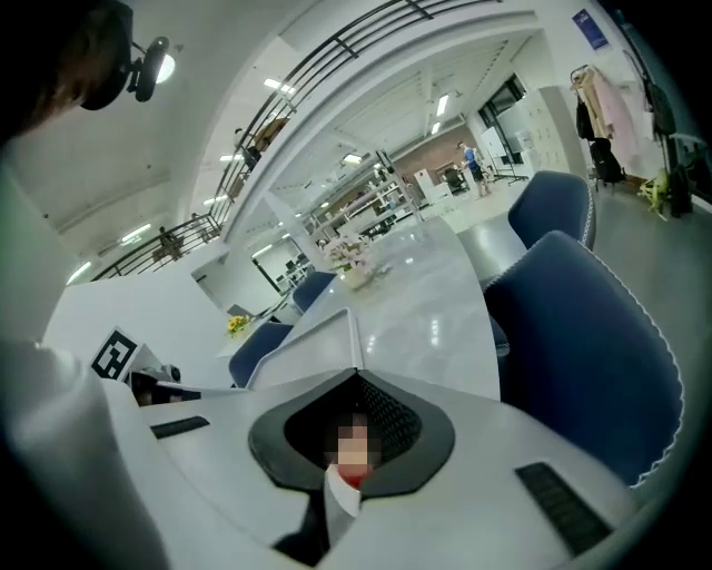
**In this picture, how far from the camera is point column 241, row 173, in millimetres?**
2770

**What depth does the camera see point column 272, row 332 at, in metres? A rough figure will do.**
0.71

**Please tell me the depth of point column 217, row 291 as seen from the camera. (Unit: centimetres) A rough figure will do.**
389

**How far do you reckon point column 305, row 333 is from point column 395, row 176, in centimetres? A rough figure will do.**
238

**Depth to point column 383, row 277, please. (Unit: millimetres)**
575

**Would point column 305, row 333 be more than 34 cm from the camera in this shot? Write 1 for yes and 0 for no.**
1

